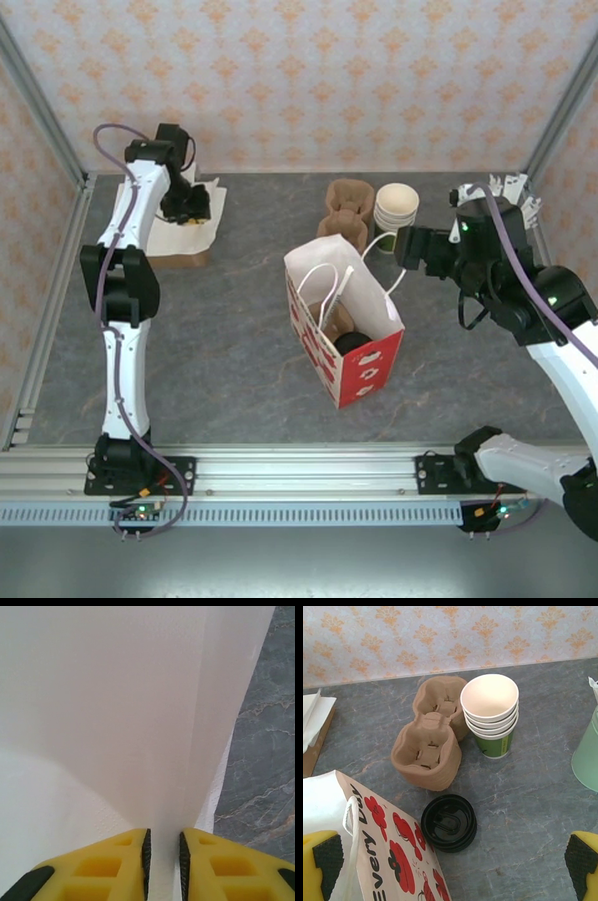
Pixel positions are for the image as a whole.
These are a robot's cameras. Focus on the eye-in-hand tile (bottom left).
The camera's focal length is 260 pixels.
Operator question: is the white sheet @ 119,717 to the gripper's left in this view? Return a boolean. True
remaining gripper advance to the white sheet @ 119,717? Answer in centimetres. 8.1
